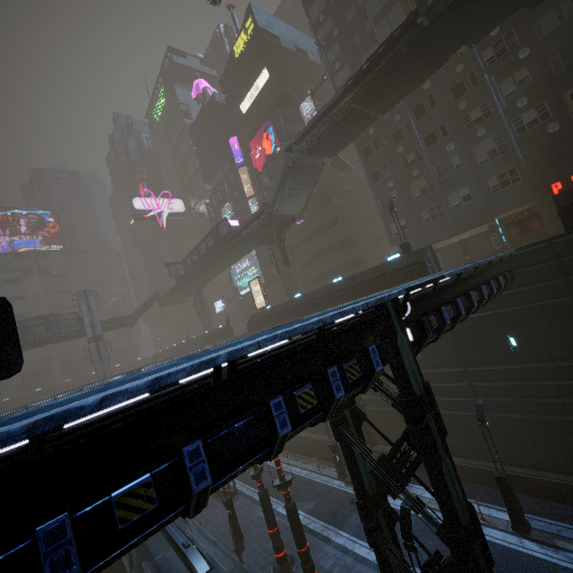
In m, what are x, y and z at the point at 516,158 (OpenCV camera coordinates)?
(18.52, -10.36, 23.11)

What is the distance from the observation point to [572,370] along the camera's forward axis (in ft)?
46.6

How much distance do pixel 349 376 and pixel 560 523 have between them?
1569 cm

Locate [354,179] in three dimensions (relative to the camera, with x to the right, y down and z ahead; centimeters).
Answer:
(1085, -1696, 4541)

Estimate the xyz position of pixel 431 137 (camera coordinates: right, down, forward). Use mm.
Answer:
(13282, -13609, 26156)

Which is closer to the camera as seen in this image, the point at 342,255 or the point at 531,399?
the point at 531,399

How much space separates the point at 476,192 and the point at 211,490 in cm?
2863

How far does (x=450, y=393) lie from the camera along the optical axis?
1880cm

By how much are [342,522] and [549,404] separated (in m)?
13.1

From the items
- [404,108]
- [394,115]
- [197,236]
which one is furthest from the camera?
[197,236]

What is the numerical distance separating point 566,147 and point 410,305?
23.0 meters

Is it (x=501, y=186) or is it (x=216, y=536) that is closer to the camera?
(x=216, y=536)

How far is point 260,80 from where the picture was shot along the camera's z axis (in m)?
41.8

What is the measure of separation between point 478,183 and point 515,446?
787 inches

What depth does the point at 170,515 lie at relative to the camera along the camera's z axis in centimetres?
346

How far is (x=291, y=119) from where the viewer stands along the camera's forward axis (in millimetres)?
40500

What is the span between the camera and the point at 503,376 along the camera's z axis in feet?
53.9

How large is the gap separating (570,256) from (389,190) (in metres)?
18.4

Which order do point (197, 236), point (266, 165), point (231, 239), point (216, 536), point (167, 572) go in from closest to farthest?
point (167, 572) < point (216, 536) < point (231, 239) < point (266, 165) < point (197, 236)

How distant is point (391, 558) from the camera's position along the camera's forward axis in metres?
7.72

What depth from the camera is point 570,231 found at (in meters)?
13.8

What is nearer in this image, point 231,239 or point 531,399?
point 531,399

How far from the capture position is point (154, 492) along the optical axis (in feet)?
10.6
